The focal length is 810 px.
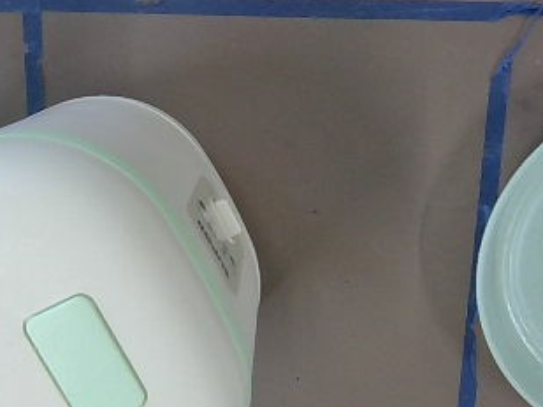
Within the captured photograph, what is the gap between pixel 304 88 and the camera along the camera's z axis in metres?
0.43

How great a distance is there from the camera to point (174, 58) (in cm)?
43.0

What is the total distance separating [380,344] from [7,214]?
263 millimetres

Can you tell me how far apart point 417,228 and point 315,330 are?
0.08 m

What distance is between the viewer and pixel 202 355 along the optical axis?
0.29 m

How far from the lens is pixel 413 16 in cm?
41.7

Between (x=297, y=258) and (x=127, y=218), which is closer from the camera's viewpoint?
(x=127, y=218)

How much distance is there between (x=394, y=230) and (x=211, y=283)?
0.17 metres

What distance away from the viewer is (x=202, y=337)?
28.7 centimetres

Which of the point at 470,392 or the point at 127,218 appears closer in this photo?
the point at 127,218

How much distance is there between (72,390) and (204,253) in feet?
0.23

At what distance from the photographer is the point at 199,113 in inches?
17.20

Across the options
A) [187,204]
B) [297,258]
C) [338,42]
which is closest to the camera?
[187,204]

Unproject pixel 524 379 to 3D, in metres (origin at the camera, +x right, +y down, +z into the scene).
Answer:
(0.139, 0.097, 0.448)

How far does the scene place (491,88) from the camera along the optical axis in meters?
0.42

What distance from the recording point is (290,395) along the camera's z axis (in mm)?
482

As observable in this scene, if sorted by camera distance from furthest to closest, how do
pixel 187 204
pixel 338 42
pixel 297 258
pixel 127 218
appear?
pixel 297 258
pixel 338 42
pixel 187 204
pixel 127 218

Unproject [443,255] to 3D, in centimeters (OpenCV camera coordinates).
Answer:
(9.6, 2.9, 45.3)

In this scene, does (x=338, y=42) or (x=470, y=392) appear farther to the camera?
(x=470, y=392)

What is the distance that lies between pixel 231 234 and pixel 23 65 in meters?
0.16

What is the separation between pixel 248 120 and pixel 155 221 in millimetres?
162

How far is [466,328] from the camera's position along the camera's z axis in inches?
18.27

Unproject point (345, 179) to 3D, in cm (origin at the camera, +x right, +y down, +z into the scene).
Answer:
(4.0, -1.3, 44.3)
